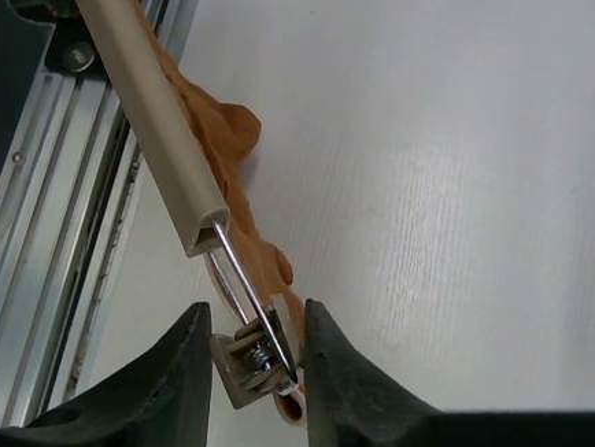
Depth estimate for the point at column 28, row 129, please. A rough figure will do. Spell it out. nineteen inches
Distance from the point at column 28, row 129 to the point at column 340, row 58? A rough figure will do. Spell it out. eleven inches
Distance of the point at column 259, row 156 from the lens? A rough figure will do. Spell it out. eighteen inches
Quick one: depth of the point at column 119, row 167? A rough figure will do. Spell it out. eighteen inches
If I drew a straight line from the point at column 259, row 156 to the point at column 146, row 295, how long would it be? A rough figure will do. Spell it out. six inches
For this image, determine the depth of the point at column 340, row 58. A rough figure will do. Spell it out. eighteen inches
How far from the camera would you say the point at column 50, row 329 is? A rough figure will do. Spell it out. seventeen inches
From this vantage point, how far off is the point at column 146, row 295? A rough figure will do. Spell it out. seventeen inches
